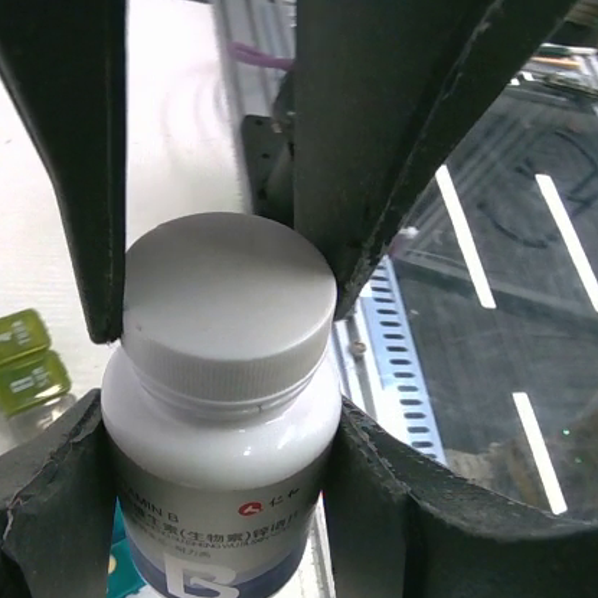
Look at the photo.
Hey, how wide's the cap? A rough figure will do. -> 4 centimetres
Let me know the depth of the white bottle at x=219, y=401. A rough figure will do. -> 9 centimetres
